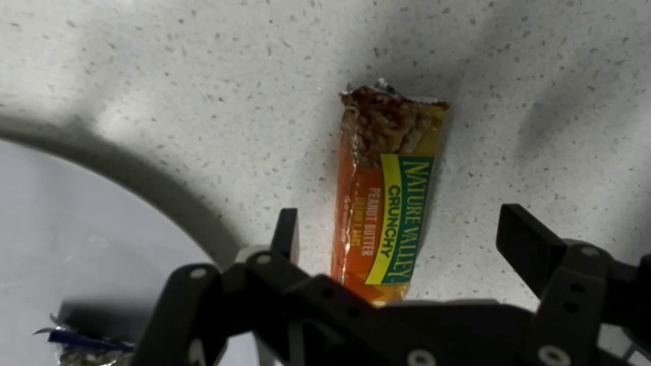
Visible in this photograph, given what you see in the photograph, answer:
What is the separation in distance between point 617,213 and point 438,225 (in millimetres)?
108

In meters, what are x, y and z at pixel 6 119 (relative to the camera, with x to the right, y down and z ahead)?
(-0.140, -0.026, 0.161)

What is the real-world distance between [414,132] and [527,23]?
7.8cm

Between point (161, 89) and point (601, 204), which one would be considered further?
point (601, 204)

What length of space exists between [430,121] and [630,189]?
141 mm

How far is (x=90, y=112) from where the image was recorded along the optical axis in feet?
0.540

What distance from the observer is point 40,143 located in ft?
0.546

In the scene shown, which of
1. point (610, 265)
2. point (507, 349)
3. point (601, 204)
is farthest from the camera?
point (601, 204)

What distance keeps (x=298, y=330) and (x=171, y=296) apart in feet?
0.111

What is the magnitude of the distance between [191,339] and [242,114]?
0.111 metres

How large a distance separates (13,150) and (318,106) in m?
0.128

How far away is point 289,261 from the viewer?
111 mm

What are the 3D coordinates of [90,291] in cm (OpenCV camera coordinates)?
(-12.2, 5.7, 19.0)

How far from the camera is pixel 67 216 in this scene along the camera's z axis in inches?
6.87

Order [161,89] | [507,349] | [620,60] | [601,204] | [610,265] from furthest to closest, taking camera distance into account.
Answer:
[601,204] > [620,60] > [161,89] > [610,265] > [507,349]

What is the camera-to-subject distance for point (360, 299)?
8.7 cm

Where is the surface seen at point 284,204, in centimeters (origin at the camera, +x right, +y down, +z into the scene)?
(-2.3, 1.3, 19.0)

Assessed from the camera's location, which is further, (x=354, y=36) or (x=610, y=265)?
(x=354, y=36)

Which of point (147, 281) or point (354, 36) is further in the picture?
point (147, 281)

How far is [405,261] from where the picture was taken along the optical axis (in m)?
0.180

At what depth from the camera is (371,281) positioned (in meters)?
0.181

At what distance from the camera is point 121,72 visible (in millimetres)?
161

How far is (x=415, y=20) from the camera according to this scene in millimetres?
168
